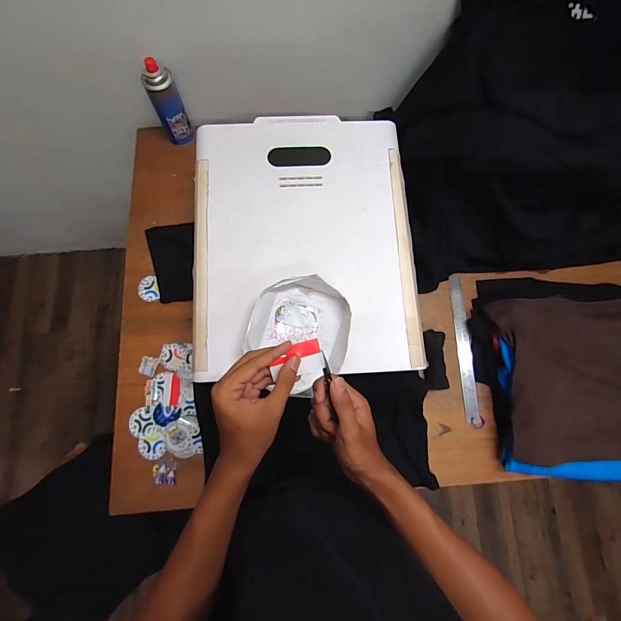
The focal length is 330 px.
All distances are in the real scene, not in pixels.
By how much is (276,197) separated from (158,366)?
0.432 meters

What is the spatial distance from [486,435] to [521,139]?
0.572 m

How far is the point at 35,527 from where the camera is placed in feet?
3.750

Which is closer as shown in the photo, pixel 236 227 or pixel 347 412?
pixel 347 412

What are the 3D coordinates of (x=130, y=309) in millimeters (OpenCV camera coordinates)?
(-398, -2, 736)

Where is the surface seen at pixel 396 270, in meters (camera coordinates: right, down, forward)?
(0.157, -0.073, 0.610)

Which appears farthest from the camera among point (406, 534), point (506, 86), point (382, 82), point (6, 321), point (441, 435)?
point (6, 321)

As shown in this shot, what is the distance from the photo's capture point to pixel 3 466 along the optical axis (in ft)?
4.433

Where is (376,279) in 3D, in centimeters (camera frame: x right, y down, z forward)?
(12.0, -5.7, 60.8)

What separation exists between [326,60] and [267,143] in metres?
0.294

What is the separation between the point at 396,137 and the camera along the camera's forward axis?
68.2 centimetres

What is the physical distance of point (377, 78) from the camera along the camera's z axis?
786 millimetres

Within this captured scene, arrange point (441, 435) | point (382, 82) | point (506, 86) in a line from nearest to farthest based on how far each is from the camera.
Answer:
point (506, 86) → point (441, 435) → point (382, 82)

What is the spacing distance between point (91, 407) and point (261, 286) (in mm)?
1277

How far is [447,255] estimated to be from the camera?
0.740m

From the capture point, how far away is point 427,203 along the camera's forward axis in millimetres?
710

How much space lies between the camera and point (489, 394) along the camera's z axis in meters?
0.720

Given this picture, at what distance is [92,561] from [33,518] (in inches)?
12.13

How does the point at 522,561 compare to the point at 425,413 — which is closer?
the point at 425,413

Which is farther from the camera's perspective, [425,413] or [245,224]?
[425,413]

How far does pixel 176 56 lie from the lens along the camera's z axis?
0.762 m

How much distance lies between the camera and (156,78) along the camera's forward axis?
0.711m

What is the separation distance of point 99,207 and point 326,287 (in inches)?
70.59
